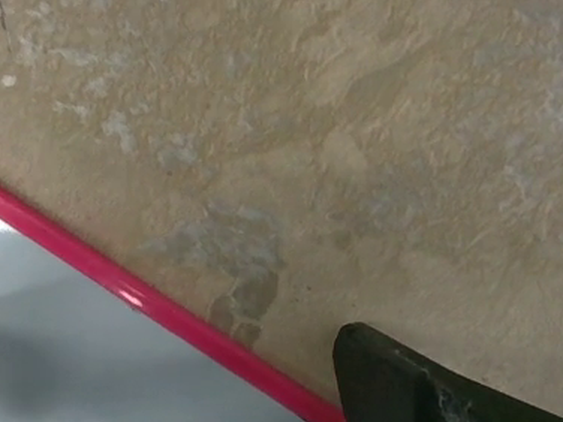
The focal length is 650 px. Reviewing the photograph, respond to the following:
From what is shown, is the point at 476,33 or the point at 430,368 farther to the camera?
the point at 476,33

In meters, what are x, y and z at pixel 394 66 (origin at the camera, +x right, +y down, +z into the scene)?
(0.023, -0.031, 0.150)

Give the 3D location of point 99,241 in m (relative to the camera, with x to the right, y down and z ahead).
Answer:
(-0.043, 0.007, 0.148)

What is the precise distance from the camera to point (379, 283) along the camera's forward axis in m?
0.155

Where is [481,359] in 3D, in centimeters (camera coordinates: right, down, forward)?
(4.5, 3.5, 15.9)

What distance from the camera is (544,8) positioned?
0.152 metres

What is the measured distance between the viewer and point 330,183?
152 millimetres

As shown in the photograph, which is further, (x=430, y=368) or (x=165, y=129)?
(x=165, y=129)

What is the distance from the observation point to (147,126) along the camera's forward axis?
146 millimetres

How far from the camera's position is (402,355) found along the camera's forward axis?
0.124 metres

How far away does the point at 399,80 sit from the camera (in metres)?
0.151

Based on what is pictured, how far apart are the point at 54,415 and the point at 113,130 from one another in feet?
0.233

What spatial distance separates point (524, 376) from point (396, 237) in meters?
0.045

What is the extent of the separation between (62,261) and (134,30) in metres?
0.055

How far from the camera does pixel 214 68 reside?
14.7cm

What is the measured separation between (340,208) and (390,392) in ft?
0.153

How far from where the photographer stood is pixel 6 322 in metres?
0.147

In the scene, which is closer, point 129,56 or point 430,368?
point 430,368

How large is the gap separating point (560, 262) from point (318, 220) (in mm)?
54

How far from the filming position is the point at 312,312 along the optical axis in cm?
15.4

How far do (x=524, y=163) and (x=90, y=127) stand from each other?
96mm
